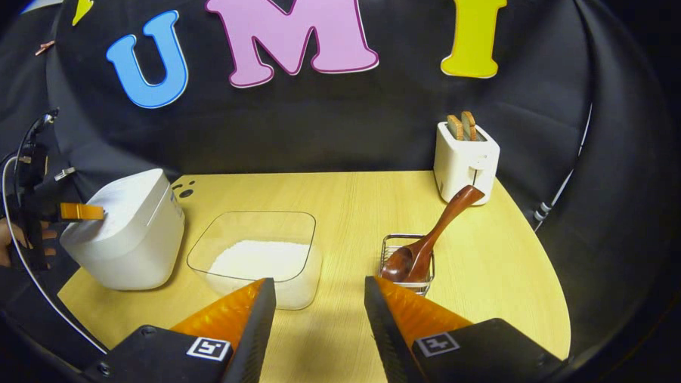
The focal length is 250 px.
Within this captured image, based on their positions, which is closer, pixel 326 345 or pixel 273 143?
pixel 326 345

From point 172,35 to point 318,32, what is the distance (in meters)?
0.371

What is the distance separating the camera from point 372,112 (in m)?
0.576

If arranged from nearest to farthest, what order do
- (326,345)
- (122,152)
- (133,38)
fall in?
1. (326,345)
2. (133,38)
3. (122,152)

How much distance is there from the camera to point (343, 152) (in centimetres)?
67.9

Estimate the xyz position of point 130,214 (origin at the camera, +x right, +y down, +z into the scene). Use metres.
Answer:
(-0.357, 0.052, 0.298)

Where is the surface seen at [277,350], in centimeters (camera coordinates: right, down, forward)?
(-8.2, 27.0, 27.6)

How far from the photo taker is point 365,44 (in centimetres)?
43.3

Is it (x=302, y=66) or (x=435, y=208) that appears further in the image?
(x=435, y=208)

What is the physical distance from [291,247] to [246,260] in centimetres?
9.5

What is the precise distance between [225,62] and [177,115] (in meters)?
0.259

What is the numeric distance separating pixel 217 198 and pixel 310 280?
1.591 ft

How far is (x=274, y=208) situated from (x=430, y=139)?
1.565 feet

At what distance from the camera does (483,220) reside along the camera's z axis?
0.479 metres

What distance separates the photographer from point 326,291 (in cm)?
37.9

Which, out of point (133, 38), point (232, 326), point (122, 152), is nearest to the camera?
point (232, 326)

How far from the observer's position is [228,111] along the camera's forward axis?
1.857ft

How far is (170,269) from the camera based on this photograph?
0.381 m

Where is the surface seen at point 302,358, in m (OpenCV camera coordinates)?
(-0.043, 0.273, 0.266)

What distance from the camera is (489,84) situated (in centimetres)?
48.1

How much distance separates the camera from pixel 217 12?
0.342 metres

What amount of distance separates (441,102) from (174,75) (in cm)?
70.3
